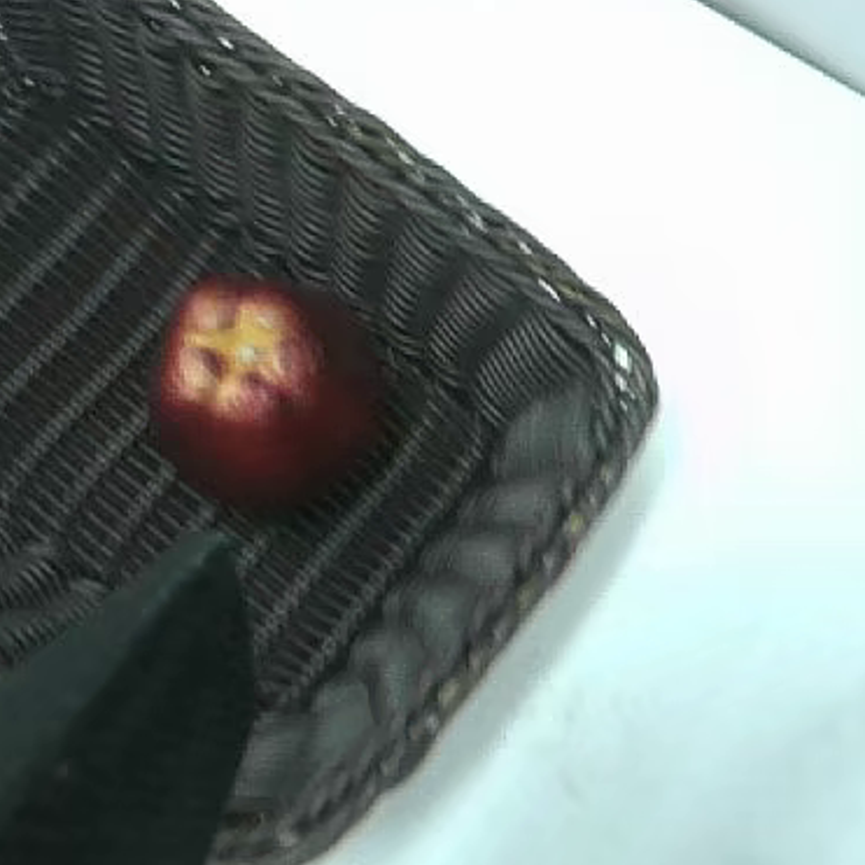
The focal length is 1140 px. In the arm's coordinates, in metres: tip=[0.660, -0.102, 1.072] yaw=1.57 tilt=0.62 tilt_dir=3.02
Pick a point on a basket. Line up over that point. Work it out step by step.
Basket: at (73, 143)
Where the gripper would land: (509, 608)
Error right in the picture ≈ -0.146 m
Error up in the picture ≈ 0.158 m
Picture right, in the arm's axes = (cos(yaw), sin(yaw)) = (cos(1.57), sin(1.57)) = (0.001, 1.000)
Picture up, in the arm's axes = (-sin(yaw), cos(yaw)) = (-1.000, 0.001)
Move = error right · picture right + error up · picture up = -0.146 · (0.001, 1.000) + 0.158 · (-1.000, 0.001) = (-0.158, -0.146) m
Goal = tip + move = (0.660, -0.102) + (-0.158, -0.146) = (0.502, -0.248) m
Distance to move = √((-0.158)² + (-0.146)²) = 0.215 m
Already lined up (within 0.02 m)? 0.215 ≥ 0.02, so no
